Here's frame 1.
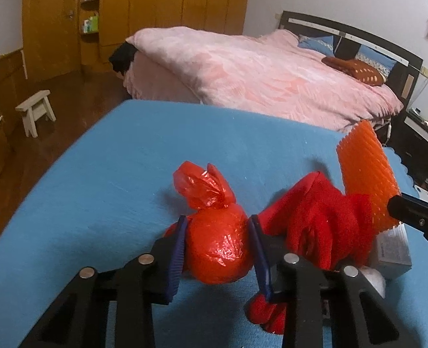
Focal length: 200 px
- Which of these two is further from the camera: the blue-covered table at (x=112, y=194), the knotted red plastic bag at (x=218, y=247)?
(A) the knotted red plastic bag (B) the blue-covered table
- (B) the blue-covered table
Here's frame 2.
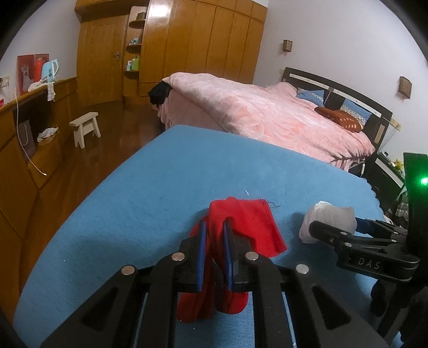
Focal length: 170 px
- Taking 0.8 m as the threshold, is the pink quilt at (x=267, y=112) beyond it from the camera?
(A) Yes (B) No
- (B) No
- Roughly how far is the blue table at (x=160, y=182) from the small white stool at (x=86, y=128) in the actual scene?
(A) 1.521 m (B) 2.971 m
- (A) 1.521 m
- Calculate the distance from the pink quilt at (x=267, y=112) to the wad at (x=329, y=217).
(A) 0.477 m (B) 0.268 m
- (A) 0.477 m
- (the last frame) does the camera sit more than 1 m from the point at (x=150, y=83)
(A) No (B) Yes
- (B) Yes
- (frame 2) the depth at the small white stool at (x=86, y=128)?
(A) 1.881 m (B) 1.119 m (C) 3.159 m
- (B) 1.119 m
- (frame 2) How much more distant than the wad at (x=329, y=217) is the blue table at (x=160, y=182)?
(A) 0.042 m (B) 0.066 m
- (B) 0.066 m
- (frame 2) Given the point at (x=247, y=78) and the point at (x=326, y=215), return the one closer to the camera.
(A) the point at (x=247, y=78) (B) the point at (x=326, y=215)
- (B) the point at (x=326, y=215)
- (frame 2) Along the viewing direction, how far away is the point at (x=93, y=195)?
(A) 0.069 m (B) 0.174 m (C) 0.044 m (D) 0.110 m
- (B) 0.174 m
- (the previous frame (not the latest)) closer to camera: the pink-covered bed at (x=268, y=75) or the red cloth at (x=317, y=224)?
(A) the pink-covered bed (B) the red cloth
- (B) the red cloth
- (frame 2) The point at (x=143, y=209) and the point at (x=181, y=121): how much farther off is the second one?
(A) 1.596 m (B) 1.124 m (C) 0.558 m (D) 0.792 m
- (D) 0.792 m
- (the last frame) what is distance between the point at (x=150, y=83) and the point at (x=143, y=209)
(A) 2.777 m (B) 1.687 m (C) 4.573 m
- (A) 2.777 m
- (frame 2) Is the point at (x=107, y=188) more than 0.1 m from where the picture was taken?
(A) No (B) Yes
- (B) Yes
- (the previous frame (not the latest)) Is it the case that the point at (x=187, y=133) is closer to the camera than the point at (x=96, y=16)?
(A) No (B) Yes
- (B) Yes
